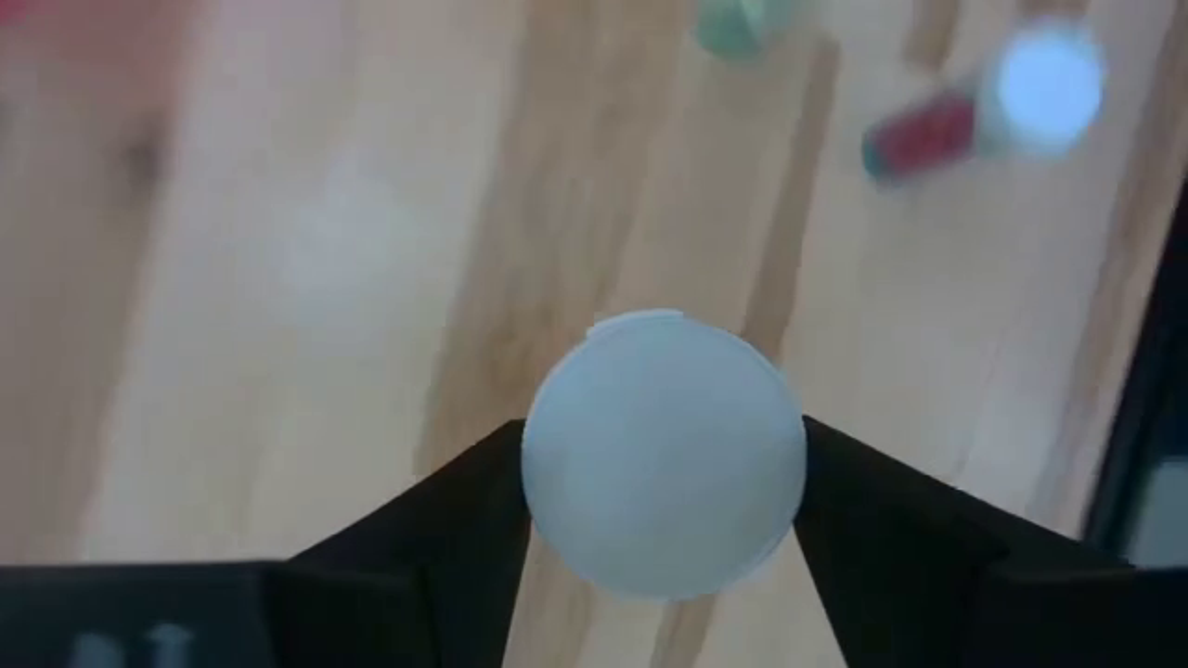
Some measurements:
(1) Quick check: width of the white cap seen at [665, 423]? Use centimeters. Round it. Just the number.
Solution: 4
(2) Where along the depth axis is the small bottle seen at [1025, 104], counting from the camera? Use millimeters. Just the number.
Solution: 142
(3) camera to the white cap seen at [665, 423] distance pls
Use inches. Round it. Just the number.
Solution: 4
